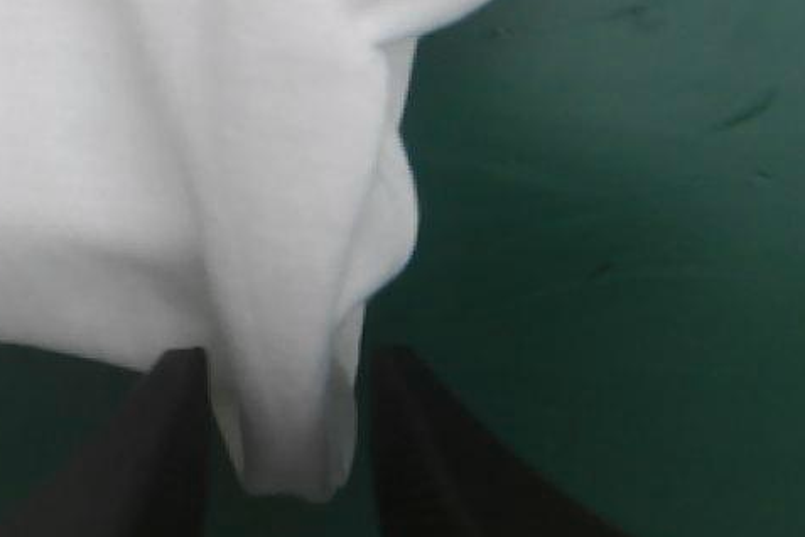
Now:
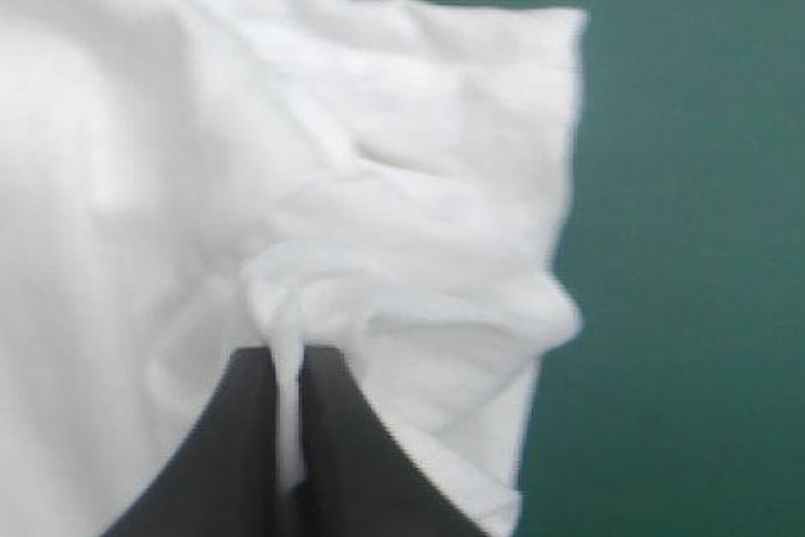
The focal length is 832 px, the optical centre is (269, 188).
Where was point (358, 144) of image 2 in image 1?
out of view
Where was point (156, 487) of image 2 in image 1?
on the gripper
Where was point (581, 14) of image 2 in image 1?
out of view
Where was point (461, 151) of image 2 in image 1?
out of view
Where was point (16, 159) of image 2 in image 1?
out of view
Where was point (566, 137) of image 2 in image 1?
out of view
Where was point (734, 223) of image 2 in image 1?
out of view
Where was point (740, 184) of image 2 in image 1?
out of view
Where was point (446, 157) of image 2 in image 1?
out of view
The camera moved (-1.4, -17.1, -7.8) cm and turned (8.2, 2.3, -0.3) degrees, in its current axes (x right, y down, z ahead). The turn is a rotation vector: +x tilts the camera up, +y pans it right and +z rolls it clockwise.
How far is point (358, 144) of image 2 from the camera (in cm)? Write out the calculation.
Same point in image 1: out of view, so can't triangulate
Estimated depth ≈ 17.1 cm
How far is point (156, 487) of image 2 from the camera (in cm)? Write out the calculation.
Same point in image 1: it moves with the camera, so can't triangulate
Estimated depth ≈ 8.3 cm
